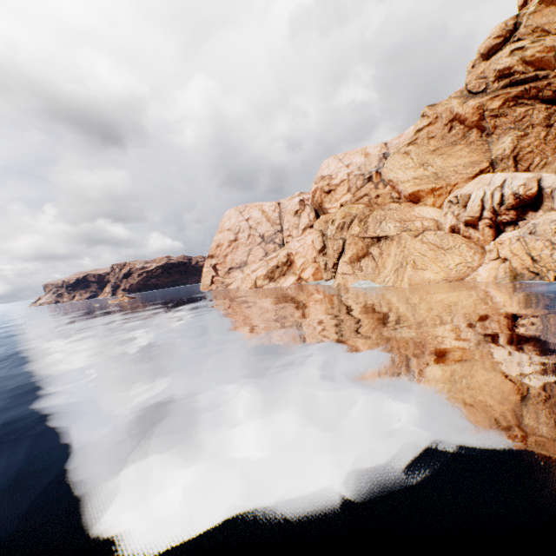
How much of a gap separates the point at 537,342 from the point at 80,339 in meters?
42.1

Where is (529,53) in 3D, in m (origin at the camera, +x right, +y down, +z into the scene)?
(29.80, -26.61, 32.94)

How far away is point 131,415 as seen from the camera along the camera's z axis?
12.7 m

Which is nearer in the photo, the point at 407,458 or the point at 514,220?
the point at 407,458

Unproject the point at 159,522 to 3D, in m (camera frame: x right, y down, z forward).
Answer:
(-2.98, 6.15, 7.00)

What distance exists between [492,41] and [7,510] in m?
58.7

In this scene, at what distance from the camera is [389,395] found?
37.2ft

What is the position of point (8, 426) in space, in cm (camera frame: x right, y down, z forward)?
(-1292, 713, 1331)

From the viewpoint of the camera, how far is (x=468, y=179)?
42.5 m

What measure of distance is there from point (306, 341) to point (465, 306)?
1449cm

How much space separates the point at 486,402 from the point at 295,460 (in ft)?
23.6

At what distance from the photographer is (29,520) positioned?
7621 mm

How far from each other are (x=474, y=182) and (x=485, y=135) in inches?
302

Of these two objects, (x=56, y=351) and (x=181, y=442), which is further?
(x=56, y=351)

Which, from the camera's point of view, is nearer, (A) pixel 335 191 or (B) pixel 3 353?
(B) pixel 3 353

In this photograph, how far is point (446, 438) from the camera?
8477 mm

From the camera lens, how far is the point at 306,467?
812cm

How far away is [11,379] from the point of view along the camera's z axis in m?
21.1

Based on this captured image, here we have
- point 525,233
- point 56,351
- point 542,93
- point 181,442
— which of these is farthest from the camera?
point 542,93

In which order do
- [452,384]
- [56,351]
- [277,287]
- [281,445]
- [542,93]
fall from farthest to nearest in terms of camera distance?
[277,287]
[542,93]
[56,351]
[452,384]
[281,445]

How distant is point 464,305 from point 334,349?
14163 mm

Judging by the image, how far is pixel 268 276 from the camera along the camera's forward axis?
66750mm

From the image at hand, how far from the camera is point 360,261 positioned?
4906 cm
